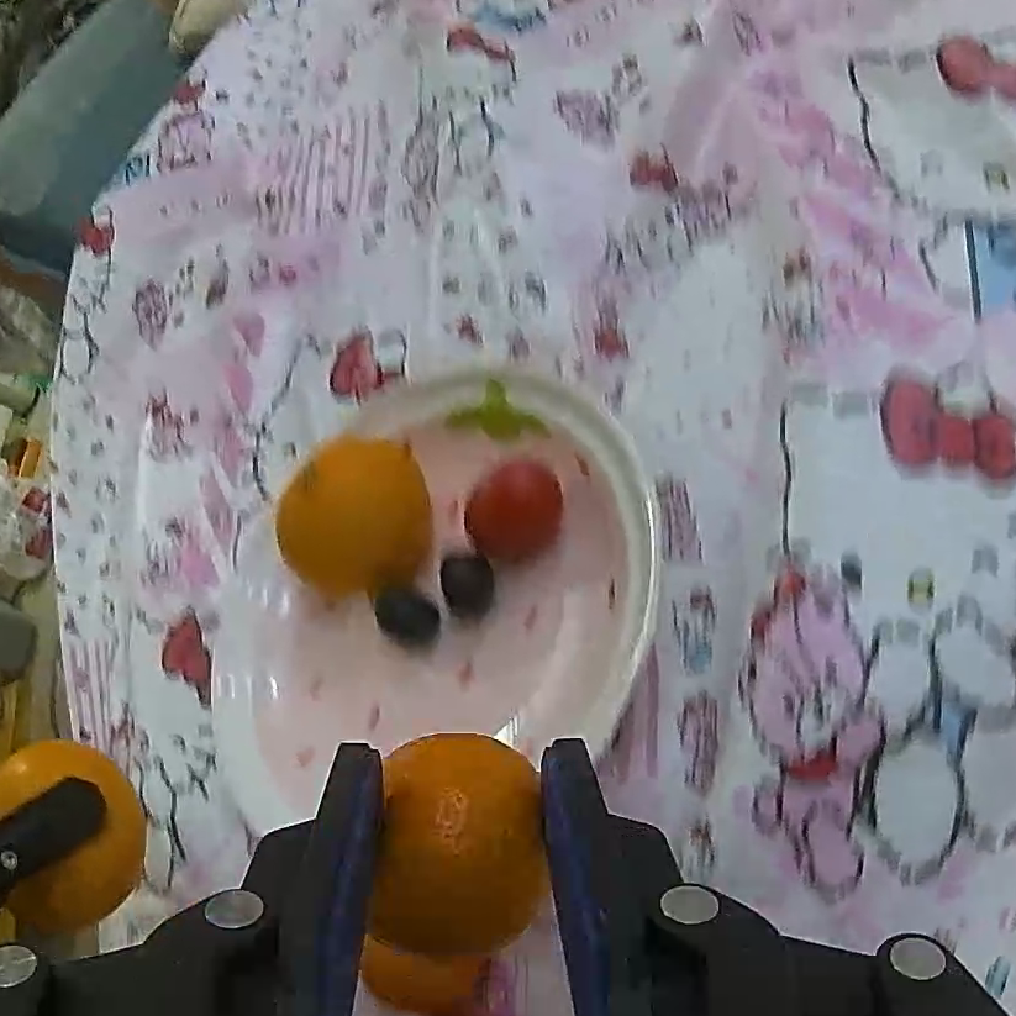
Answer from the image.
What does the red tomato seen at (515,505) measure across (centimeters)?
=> 3.4 centimetres
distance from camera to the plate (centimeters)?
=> 31.6 centimetres
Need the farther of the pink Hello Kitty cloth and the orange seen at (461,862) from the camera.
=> the pink Hello Kitty cloth
